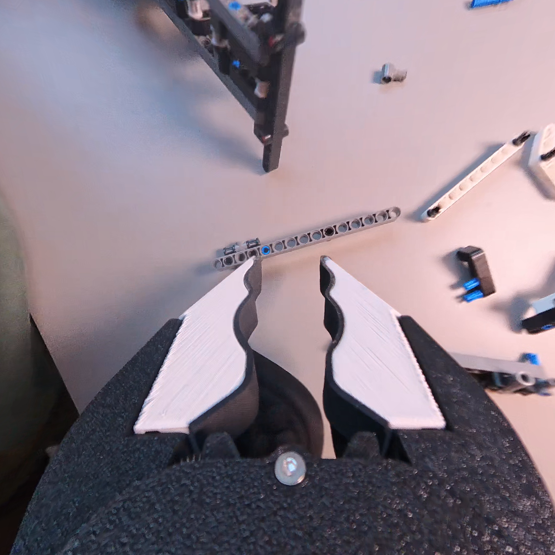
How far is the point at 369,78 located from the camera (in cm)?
18.5

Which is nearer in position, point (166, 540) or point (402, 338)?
point (166, 540)

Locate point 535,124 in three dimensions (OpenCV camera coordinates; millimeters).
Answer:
(160, -94, 168)

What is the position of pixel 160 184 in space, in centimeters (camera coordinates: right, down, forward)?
(-8.1, -6.4, 20.2)

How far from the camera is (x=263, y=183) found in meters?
0.19

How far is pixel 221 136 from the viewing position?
0.20 m

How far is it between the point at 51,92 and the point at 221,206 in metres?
0.15

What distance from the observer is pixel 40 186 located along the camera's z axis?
0.708 ft

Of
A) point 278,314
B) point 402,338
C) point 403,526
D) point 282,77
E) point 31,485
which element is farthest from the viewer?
point 31,485

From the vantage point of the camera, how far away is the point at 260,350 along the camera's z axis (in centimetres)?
18.6

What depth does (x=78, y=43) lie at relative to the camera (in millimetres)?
217

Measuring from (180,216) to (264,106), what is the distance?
0.10 m

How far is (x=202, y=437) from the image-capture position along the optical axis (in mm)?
63

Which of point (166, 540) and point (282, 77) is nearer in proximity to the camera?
point (166, 540)

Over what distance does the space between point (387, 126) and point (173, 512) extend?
0.21 metres

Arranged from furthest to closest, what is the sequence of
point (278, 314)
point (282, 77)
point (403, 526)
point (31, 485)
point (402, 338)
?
point (31, 485) > point (278, 314) > point (282, 77) > point (402, 338) > point (403, 526)

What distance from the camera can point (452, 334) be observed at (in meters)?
0.17

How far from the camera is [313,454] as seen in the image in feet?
0.53

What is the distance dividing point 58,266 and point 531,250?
31.6cm

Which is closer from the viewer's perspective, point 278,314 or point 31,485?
point 278,314

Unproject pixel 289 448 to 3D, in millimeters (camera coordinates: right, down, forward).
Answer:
(8, 100, 159)

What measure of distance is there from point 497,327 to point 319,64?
205 millimetres

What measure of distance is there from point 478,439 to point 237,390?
0.180 ft
